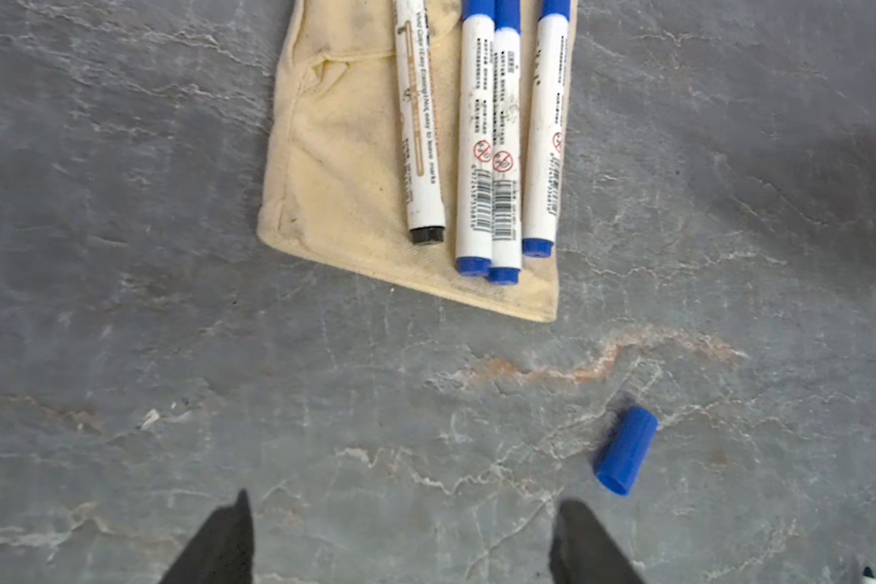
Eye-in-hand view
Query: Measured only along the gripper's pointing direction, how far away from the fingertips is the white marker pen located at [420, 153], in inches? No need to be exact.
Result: 6 inches.
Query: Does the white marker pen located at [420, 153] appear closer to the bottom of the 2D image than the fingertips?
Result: No.
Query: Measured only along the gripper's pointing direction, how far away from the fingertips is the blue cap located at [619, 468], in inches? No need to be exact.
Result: 4 inches.
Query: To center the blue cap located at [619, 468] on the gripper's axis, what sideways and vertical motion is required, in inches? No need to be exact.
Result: Right by 4 inches / down by 4 inches.
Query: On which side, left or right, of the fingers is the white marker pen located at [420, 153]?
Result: Right.
